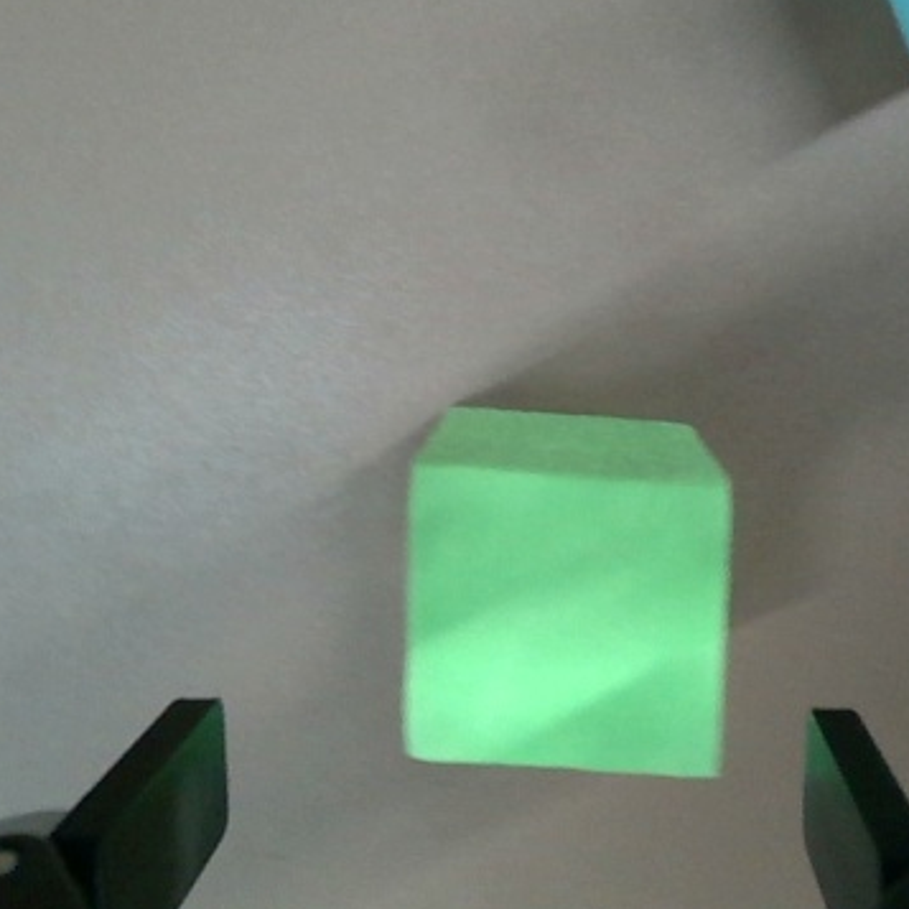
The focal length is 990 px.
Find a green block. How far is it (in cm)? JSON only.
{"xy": [566, 602], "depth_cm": 18.6}
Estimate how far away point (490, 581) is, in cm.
18.5
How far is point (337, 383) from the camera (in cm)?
24.0
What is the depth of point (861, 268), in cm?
23.5
